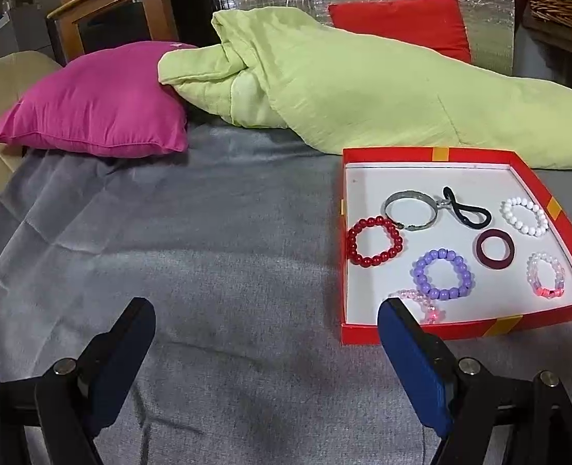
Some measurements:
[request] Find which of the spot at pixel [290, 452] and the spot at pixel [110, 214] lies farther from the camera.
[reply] The spot at pixel [110, 214].
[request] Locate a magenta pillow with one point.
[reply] [100, 113]
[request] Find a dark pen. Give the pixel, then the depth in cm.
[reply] Not in this picture.
